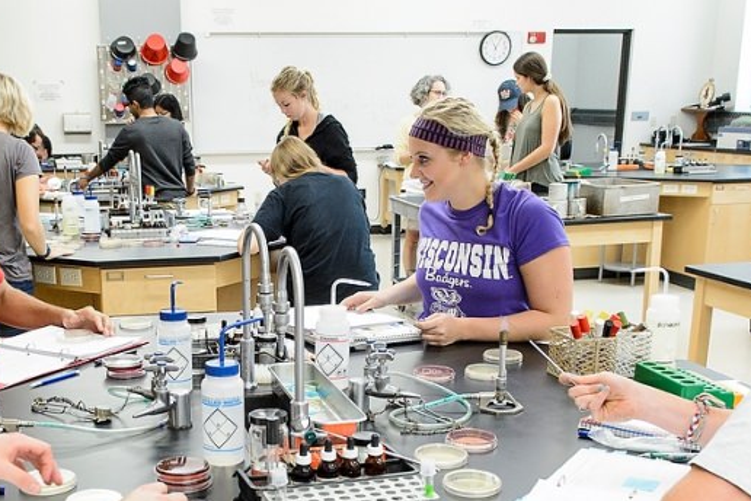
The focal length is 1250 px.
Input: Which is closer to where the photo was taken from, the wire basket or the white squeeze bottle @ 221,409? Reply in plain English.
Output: The white squeeze bottle.
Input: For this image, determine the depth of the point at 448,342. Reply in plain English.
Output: Depth: 2.48 m.
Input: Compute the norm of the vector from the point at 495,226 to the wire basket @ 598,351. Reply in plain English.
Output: Just about 0.49 m.
